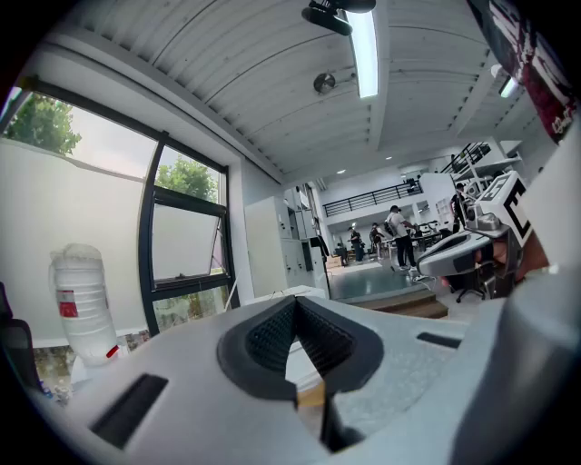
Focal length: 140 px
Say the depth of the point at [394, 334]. The camera is 41 mm from the point at [394, 334].
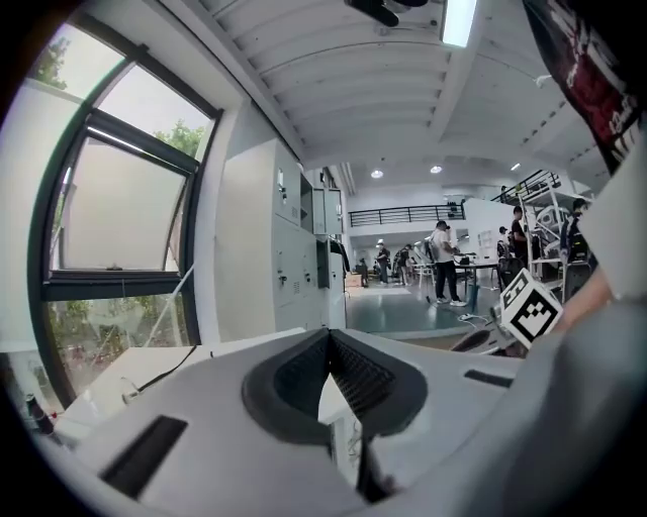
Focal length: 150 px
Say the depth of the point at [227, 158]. The camera is 821 mm from the point at [227, 158].
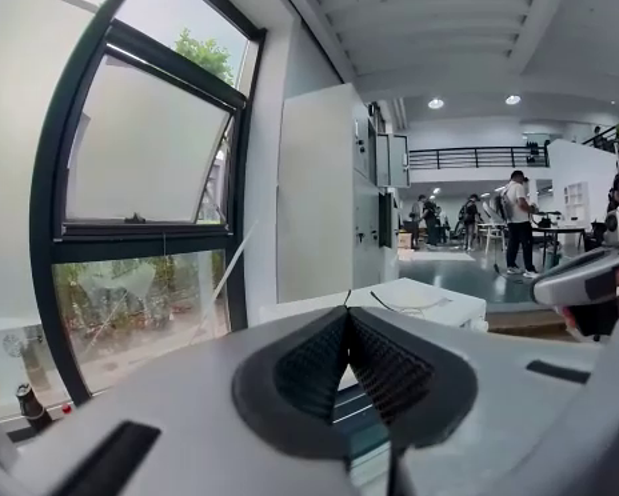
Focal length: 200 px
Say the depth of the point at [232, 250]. The camera is 1177 mm from the point at [232, 250].
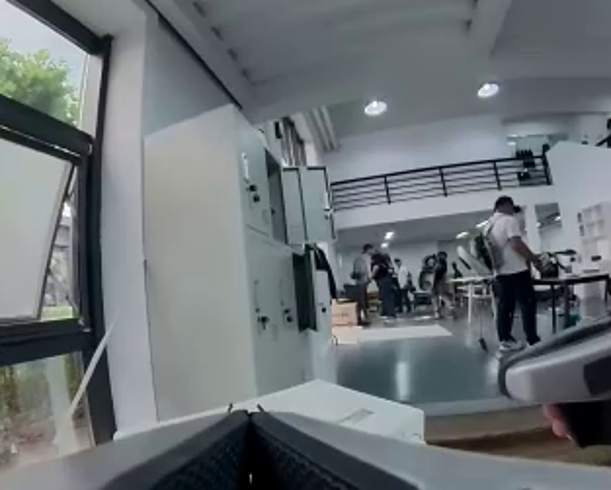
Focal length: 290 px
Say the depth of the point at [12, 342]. The camera is 608 mm from the point at [12, 342].
